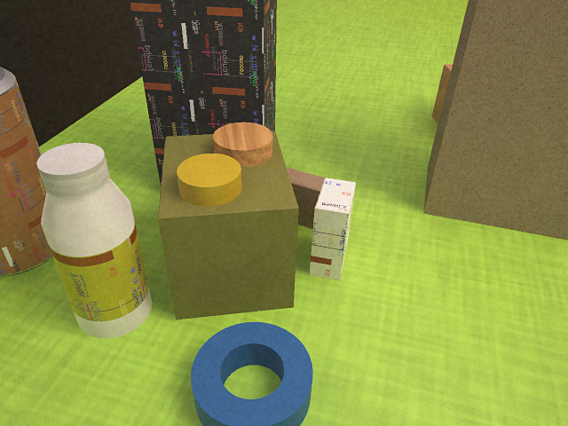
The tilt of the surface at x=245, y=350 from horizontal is 90 degrees.
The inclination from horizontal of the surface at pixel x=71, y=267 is 90 degrees.
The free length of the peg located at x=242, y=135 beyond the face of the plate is 1.1 centimeters.
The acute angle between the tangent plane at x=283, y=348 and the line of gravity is 90 degrees.
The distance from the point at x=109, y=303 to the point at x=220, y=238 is 7.1 centimeters.
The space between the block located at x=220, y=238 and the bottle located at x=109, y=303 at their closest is 1.5 centimeters.
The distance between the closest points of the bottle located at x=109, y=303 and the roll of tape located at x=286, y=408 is 5.1 centimeters.
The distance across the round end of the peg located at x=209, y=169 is 3.4 centimeters.
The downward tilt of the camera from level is 37 degrees.
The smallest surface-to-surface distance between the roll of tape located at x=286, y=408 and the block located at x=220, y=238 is 2.3 centimeters.
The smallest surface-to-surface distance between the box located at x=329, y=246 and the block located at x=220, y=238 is 1.5 centimeters.
